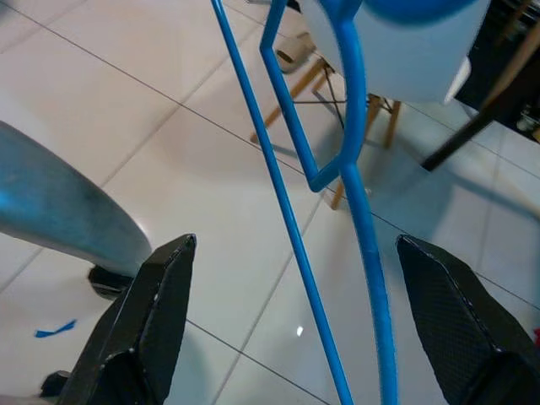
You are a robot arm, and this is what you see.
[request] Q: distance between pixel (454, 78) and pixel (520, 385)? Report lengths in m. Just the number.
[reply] 0.725
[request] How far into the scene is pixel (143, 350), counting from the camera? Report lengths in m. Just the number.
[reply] 0.068
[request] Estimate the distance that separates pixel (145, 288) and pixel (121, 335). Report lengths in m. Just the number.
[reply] 0.012
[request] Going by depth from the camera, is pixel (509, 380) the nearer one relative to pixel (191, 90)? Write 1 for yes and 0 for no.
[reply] 1
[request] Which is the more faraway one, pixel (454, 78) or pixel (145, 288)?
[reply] pixel (454, 78)
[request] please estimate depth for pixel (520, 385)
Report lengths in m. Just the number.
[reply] 0.064
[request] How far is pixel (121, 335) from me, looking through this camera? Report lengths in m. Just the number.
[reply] 0.068
